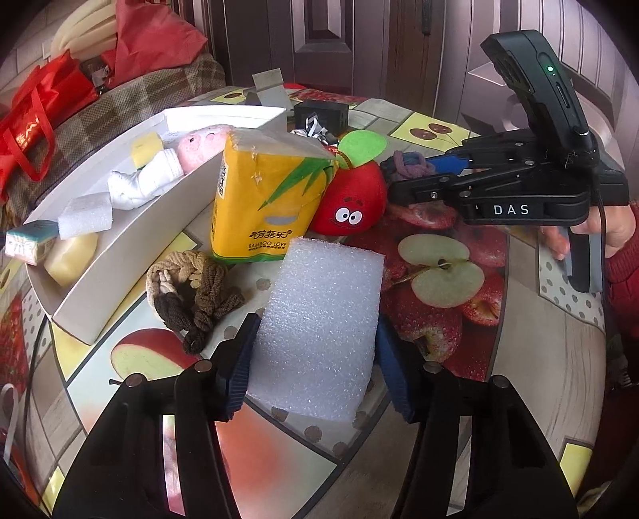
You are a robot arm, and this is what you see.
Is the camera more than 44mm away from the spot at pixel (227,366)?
yes

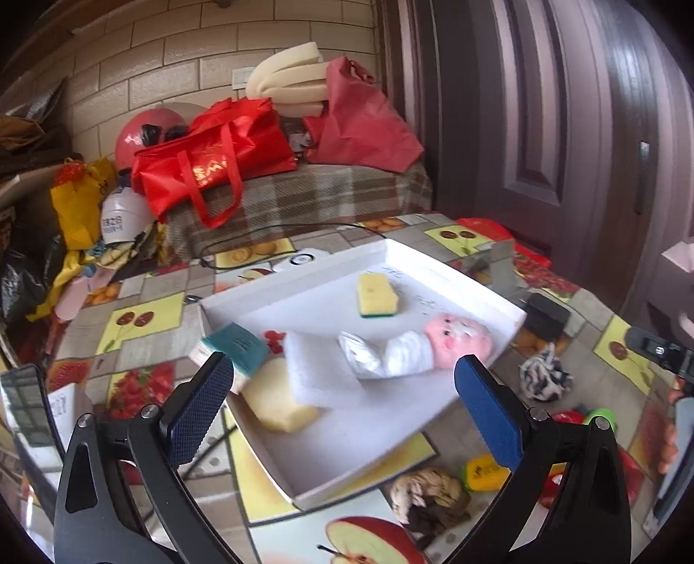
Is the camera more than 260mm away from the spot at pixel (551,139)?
yes

